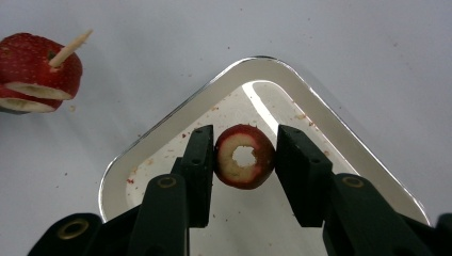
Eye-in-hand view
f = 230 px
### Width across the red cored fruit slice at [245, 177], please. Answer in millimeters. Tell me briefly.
21 mm wide.

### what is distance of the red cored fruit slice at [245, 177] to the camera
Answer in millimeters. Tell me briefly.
Looks like 84 mm.

